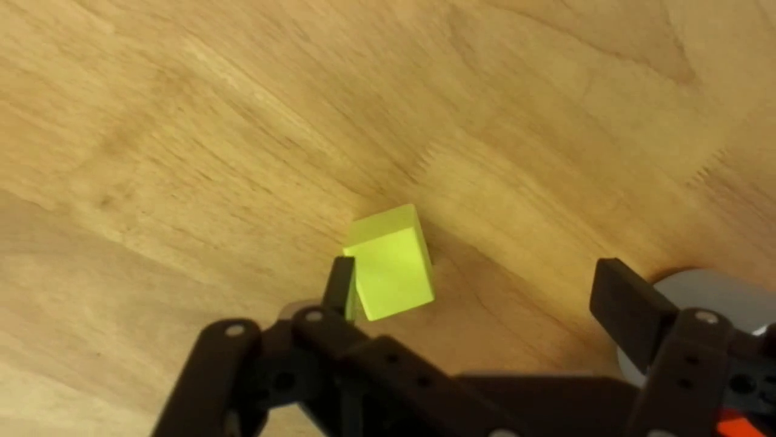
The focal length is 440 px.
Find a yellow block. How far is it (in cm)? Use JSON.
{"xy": [394, 267], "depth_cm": 16.9}
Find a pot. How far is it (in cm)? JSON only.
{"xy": [710, 291], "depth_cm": 20.4}
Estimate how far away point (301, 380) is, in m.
0.115
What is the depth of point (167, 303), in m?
0.194
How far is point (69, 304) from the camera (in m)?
0.188
